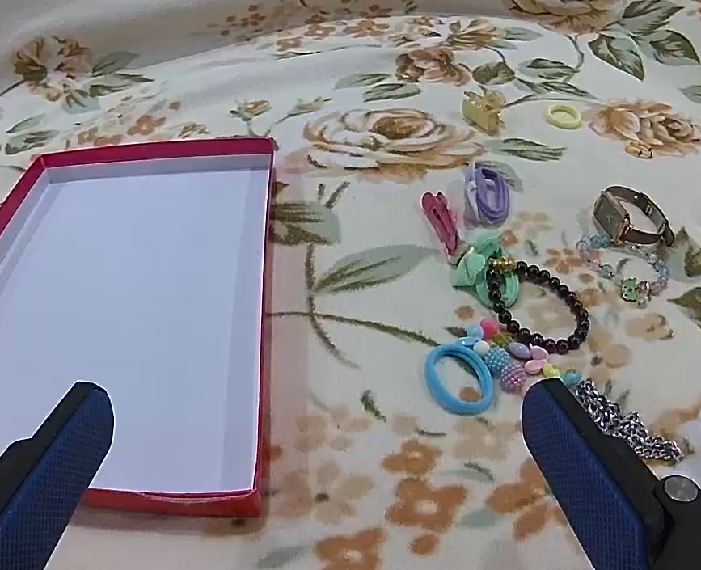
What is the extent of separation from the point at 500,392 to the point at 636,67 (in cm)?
54.1

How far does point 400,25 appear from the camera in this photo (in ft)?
1.798

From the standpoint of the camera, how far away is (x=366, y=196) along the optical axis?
0.358m

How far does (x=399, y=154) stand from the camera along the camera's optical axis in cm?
38.9

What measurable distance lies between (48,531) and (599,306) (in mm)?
292

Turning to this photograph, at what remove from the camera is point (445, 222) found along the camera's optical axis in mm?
329

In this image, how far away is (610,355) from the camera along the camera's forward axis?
24.9 centimetres

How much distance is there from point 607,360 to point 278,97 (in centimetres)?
37.8

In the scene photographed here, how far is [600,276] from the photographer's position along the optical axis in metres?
0.294

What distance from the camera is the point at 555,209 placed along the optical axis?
0.340m

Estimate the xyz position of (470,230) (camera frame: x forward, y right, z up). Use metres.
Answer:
(0.329, 0.082, 0.036)

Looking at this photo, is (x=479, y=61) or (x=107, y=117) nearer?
(x=107, y=117)

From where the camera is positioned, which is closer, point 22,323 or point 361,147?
point 22,323

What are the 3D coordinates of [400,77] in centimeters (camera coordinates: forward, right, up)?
(49.3, 5.5, 21.8)

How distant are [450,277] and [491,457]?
12.4 centimetres

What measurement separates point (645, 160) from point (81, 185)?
1.643 ft

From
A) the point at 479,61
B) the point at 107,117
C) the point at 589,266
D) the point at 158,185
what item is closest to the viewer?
the point at 589,266

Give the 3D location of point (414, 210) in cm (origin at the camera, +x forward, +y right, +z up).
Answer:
(34.4, 4.5, 5.2)

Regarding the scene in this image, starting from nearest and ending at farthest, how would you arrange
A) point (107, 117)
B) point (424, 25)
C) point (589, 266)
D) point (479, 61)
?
1. point (589, 266)
2. point (107, 117)
3. point (479, 61)
4. point (424, 25)

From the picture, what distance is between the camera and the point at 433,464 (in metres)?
0.209

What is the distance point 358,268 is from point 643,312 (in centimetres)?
18.3

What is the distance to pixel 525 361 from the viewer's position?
256mm
